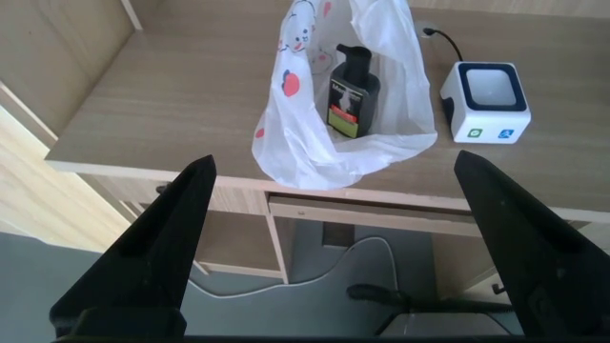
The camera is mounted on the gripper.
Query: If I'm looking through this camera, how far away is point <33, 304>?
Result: About 105.5 centimeters.
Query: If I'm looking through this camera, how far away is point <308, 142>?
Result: About 36.1 centimeters.
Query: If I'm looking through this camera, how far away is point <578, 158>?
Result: About 47.5 centimeters.
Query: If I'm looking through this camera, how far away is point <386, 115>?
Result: About 48.7 centimeters.
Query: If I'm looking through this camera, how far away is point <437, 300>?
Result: About 103.0 centimeters.
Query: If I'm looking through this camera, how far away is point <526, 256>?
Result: About 8.8 centimeters.
